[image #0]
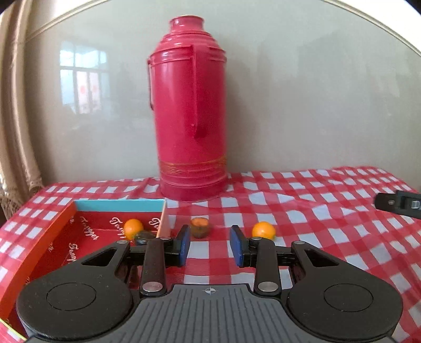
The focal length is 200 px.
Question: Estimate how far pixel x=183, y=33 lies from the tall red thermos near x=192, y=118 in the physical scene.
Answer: 6.5 inches

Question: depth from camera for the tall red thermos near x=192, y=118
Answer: 12.4 inches

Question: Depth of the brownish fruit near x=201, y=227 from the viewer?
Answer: 10.9 inches

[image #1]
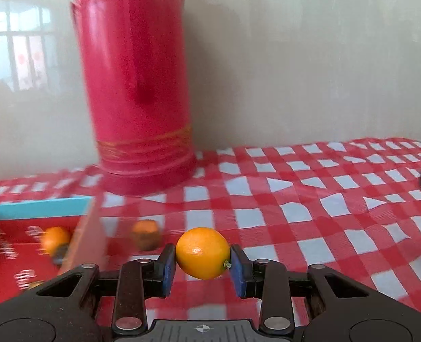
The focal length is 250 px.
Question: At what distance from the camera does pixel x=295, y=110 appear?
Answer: 18.2 inches

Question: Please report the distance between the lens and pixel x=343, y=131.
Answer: 19.2 inches

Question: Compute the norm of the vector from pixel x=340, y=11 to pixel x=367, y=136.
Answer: 11.1 inches

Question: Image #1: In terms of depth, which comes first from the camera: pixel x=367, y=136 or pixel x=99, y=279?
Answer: pixel x=99, y=279

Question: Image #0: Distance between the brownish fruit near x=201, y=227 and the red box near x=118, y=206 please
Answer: 5.1 inches

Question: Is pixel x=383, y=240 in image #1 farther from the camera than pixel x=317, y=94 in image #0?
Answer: nope

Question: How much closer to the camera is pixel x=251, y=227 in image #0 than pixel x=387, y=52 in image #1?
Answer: 4.4 inches

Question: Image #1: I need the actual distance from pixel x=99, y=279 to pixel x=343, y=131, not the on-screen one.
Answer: 21.1 inches

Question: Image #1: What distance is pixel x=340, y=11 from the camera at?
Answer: 14.9 inches

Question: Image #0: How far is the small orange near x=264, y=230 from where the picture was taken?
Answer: 10.3 inches

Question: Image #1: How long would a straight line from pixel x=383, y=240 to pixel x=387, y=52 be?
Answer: 17.4 inches

